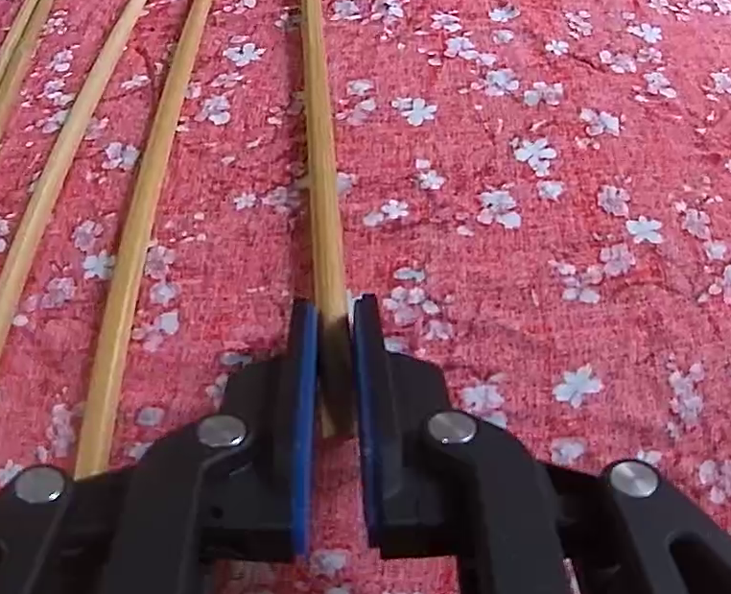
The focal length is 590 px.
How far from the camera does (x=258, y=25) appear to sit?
178mm

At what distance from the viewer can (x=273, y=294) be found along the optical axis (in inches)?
5.18

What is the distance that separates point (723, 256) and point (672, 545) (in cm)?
9.3

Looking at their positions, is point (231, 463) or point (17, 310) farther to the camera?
point (17, 310)

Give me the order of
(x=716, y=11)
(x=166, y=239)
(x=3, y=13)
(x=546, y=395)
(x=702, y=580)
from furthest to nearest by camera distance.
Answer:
(x=3, y=13)
(x=716, y=11)
(x=166, y=239)
(x=546, y=395)
(x=702, y=580)

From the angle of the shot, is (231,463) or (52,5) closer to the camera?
(231,463)

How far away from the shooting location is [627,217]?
137mm

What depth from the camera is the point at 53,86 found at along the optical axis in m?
0.17

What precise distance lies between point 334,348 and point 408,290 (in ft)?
0.07

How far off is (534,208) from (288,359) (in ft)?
0.24

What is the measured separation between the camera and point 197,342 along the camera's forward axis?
0.416ft

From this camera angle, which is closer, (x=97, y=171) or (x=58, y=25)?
(x=97, y=171)

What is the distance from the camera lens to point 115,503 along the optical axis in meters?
0.07

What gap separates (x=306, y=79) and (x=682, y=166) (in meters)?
0.11

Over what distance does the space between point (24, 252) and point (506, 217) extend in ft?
0.40

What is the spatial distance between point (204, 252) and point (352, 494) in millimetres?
66

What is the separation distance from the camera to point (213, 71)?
0.552 feet

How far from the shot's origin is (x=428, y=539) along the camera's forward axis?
75 mm

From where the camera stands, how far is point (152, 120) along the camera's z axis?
0.16 m

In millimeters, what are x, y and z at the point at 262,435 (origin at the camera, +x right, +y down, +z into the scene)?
(-15, 21, 85)

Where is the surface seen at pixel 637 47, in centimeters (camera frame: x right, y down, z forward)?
(9.1, -7.7, 16.6)

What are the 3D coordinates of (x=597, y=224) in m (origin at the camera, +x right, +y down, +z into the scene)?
(0.057, -0.016, 0.136)

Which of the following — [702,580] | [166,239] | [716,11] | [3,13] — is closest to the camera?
[702,580]
